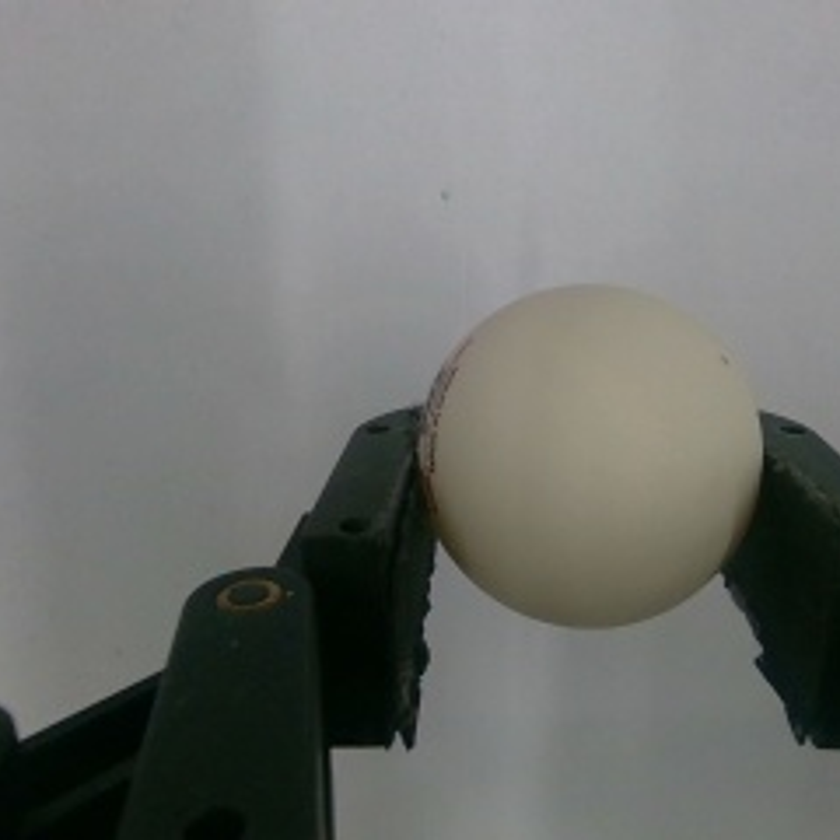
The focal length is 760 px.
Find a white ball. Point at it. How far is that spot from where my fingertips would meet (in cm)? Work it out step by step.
Where the fingertips would meet: pixel (575, 470), depth ≈ 11.4 cm
White ball: pixel (589, 442), depth ≈ 6.9 cm
Ahead = object depth − fingertip depth = 6.9 − 11.4 = -4.5 cm
Right of the fingertips ≈ -0.2 cm
Down from the fingertips ≈ -0.5 cm
Total distance = √(ahead² + right² + down²) = √((-4.5)² + (-0.2)² + (-0.5)²) = 4.5 cm
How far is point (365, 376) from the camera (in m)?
0.166
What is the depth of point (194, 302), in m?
0.161
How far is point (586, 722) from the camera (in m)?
0.184
